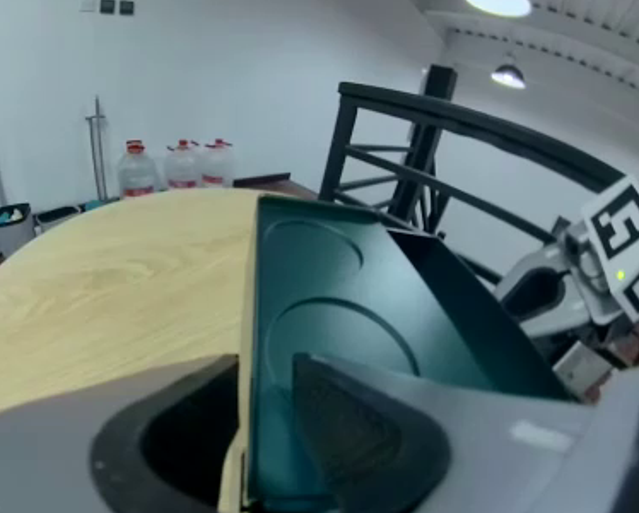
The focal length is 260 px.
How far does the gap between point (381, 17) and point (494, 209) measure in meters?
3.244

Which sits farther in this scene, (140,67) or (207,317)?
(140,67)

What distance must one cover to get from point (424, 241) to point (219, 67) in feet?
6.301

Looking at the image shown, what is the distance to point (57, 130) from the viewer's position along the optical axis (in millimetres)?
865

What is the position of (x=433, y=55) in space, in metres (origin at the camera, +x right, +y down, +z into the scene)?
(2.269, -3.567, 3.942)

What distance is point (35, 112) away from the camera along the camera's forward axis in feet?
2.339

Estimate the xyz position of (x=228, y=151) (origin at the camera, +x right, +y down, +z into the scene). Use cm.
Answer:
(-65.4, -78.3, 172.0)

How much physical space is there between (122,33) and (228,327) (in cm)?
177.0

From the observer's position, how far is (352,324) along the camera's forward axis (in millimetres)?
153

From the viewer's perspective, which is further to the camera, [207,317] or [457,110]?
[457,110]

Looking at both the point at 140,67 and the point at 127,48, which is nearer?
the point at 127,48

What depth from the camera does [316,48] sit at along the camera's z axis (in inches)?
79.56

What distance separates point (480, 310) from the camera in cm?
25.1

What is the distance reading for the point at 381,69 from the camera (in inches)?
116.60

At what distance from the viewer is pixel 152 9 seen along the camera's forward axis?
906mm

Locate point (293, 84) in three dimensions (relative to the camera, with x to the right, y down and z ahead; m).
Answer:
(-0.179, -1.550, 2.046)

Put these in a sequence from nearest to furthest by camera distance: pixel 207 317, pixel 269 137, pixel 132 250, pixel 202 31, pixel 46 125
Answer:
1. pixel 207 317
2. pixel 132 250
3. pixel 46 125
4. pixel 202 31
5. pixel 269 137

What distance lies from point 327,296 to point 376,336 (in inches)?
1.51

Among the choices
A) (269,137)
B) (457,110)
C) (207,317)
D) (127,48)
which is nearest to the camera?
(207,317)

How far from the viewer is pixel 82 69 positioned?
0.809m

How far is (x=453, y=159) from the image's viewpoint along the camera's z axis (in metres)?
4.742

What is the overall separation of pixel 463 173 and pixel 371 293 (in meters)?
5.505

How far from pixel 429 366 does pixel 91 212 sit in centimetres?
42.5
